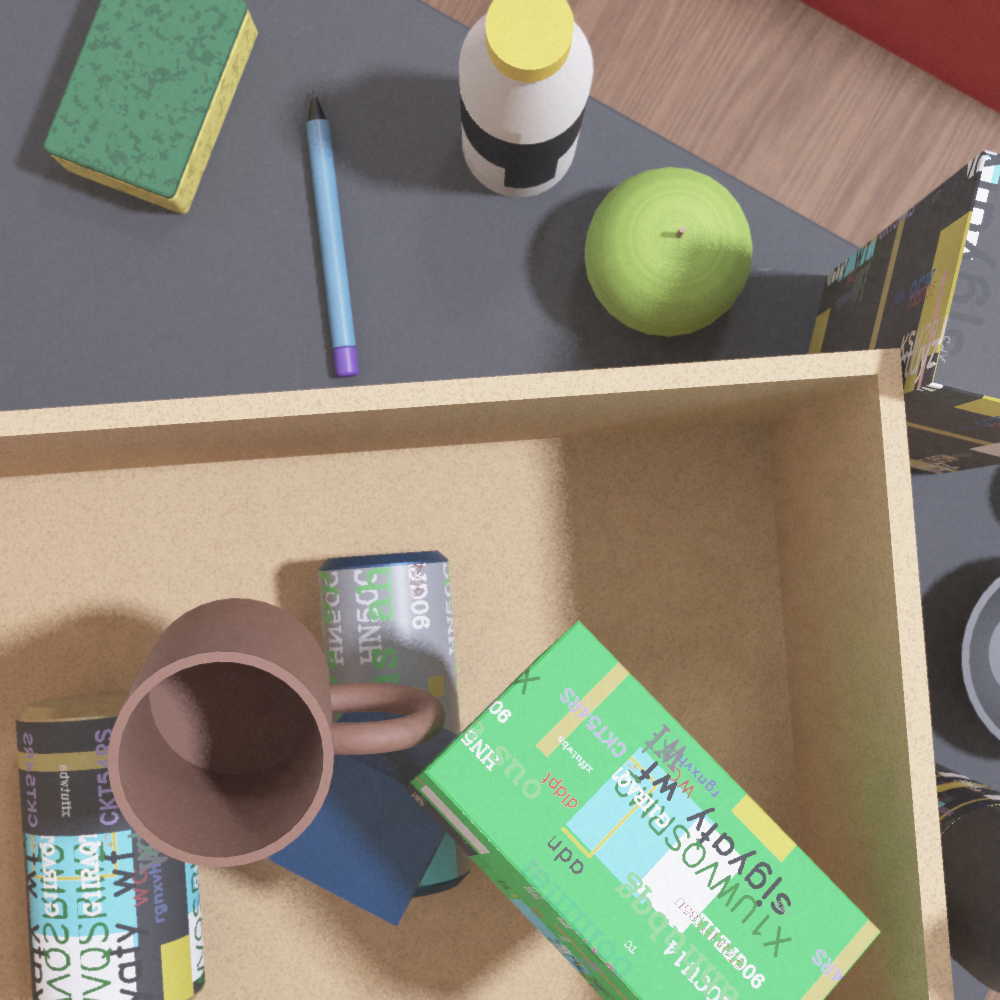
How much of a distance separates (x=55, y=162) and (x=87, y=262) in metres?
0.05

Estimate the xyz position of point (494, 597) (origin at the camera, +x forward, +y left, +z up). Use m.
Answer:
(0.598, 0.002, -0.042)

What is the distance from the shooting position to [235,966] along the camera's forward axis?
1.940 ft

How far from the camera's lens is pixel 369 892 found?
19.49 inches

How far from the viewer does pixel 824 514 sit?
0.52m

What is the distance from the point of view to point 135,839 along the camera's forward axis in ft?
1.75

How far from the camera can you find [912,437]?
0.52 metres

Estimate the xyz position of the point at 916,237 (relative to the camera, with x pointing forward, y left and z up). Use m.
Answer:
(0.472, -0.140, 0.088)

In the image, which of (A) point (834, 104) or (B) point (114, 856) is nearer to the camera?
(B) point (114, 856)

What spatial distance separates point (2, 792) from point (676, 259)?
356 mm

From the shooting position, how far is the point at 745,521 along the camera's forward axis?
1.972 ft

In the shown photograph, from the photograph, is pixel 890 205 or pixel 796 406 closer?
pixel 796 406

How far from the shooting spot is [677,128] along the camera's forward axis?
3.995 ft

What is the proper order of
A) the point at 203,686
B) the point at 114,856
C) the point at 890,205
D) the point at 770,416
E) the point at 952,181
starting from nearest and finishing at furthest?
the point at 952,181 < the point at 203,686 < the point at 114,856 < the point at 770,416 < the point at 890,205

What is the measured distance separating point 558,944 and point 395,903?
2.58 inches

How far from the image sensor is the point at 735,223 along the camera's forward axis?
0.55 meters

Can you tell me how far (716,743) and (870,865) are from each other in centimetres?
11.9
